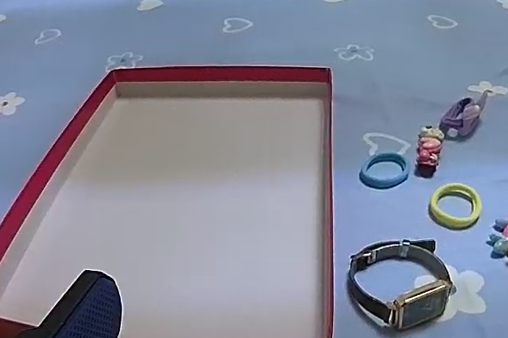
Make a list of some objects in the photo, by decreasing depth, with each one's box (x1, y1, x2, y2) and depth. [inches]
purple hair clip: [439, 93, 487, 139], 16.0 in
pink figurine: [416, 126, 445, 176], 15.1 in
black strap wristwatch: [347, 239, 455, 331], 10.0 in

